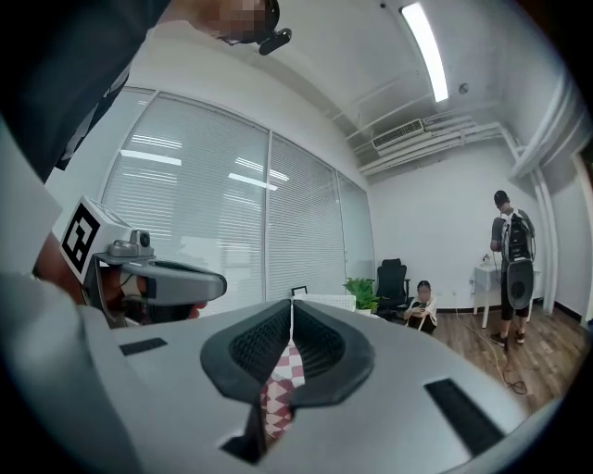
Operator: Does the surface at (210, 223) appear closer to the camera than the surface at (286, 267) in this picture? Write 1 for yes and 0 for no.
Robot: 1
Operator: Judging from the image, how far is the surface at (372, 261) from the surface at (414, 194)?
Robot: 1.49 m.
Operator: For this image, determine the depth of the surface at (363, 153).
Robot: 2.54 m.
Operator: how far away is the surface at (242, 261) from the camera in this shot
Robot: 0.93 m.
